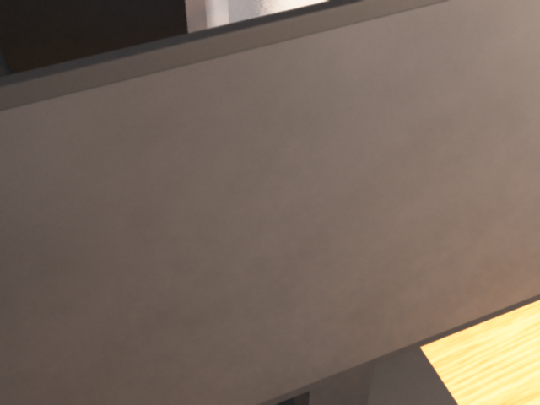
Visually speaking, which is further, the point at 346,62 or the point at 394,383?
the point at 394,383

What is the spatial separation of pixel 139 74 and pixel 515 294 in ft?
1.233

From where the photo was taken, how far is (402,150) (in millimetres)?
377

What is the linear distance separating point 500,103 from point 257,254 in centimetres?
15.0

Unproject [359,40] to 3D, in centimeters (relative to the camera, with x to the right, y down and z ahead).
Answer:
(3.8, -6.9, 31.4)

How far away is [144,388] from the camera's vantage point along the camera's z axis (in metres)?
0.433

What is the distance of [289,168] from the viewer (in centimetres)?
35.2

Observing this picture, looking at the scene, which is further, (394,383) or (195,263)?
(394,383)

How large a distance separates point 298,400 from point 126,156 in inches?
13.56

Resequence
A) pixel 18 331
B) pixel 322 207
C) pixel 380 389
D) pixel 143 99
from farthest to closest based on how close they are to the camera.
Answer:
pixel 380 389, pixel 322 207, pixel 18 331, pixel 143 99

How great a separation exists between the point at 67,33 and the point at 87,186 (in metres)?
0.619

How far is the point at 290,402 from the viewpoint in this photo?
2.082 ft

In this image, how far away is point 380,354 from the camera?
528 millimetres

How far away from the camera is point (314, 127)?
1.113ft

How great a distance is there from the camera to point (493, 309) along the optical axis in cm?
55.3

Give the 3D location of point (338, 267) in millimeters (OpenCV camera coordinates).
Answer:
(40, 38, 428)

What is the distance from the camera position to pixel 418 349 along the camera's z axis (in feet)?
2.202

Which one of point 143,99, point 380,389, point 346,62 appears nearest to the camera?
point 143,99

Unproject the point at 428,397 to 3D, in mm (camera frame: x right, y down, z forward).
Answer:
(138, 170, 638)

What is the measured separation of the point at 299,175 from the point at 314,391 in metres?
0.245

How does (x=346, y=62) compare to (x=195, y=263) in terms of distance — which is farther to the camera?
(x=195, y=263)

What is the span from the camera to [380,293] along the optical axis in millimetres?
468

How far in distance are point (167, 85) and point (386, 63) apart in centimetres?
10.2
